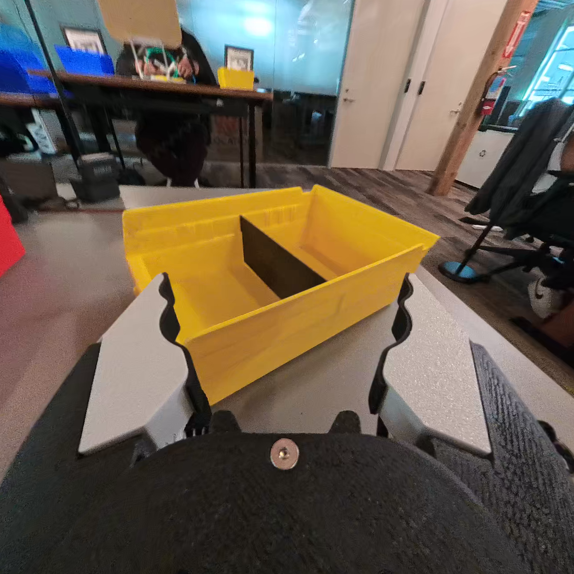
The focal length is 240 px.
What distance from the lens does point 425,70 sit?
337.9 centimetres

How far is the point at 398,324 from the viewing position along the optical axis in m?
0.10

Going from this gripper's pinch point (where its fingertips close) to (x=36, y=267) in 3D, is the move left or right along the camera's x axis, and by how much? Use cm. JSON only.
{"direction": "left", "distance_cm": 34.6}

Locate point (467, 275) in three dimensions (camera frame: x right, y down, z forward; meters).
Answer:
(1.201, -0.075, 1.604)

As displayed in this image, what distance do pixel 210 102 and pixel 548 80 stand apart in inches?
200.45

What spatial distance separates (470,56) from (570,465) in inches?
208.53

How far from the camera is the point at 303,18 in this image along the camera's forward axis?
9.392 feet

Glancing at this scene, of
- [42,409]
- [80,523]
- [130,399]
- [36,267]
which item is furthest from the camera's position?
[36,267]

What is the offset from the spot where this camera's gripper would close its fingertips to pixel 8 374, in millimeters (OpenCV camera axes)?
(-246, 91, 60)

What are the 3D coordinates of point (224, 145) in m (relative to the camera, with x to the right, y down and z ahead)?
(-0.918, -2.065, 3.513)

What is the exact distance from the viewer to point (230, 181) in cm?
295.4

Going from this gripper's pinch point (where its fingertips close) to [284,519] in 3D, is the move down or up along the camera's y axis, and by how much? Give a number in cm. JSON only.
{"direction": "down", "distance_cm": 5.4}

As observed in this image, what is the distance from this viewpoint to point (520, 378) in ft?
0.84

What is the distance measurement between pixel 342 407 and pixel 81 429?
199mm

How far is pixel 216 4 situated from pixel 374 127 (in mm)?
2479

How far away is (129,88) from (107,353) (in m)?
1.86

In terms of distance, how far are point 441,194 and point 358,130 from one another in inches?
63.83

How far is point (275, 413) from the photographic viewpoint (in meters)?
0.21

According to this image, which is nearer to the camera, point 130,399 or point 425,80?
point 130,399

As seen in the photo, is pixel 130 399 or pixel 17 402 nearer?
pixel 130 399

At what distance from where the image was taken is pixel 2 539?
4.3 cm

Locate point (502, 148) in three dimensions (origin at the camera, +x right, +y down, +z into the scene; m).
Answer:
(2.878, -1.850, 3.222)

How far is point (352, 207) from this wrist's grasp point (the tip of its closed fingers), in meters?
0.23

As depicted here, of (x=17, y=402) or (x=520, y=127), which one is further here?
(x=520, y=127)

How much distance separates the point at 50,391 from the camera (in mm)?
205

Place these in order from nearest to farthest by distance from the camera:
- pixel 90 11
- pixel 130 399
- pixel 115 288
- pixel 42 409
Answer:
pixel 130 399
pixel 42 409
pixel 115 288
pixel 90 11

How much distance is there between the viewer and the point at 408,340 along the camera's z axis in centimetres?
8.2
